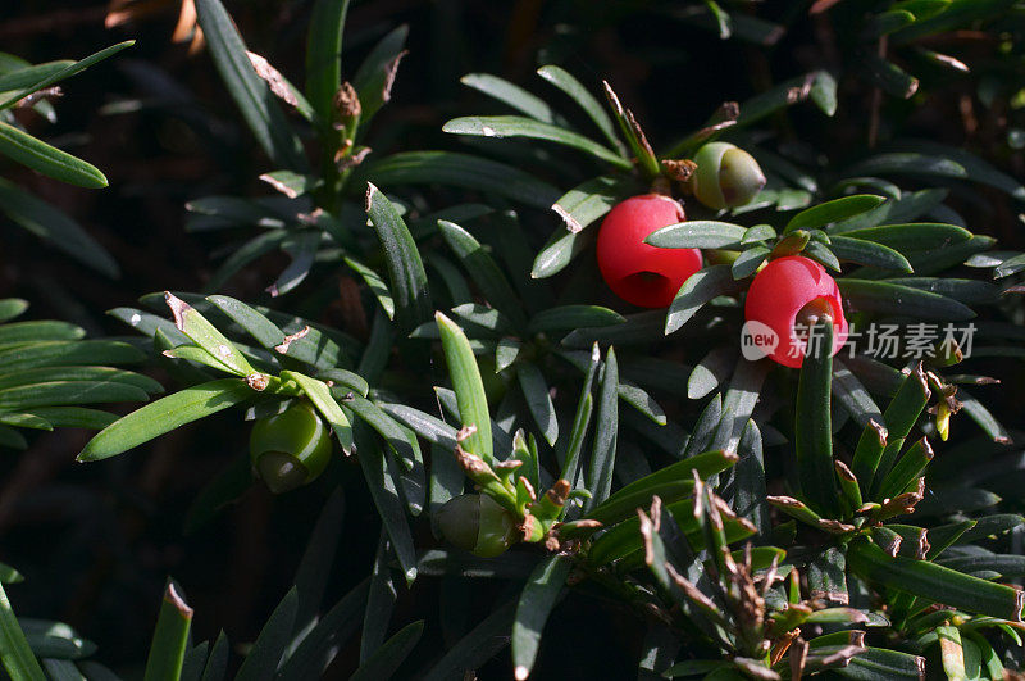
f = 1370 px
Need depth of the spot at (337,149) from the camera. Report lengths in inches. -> 5.5 inches.
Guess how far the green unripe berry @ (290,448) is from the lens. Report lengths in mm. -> 122 millimetres.
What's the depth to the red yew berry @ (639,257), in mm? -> 126 millimetres.
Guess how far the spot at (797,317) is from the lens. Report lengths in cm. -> 12.3 centimetres.
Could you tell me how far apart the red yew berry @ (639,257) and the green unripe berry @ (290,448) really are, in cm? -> 3.6 centimetres.
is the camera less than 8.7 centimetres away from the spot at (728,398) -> No.
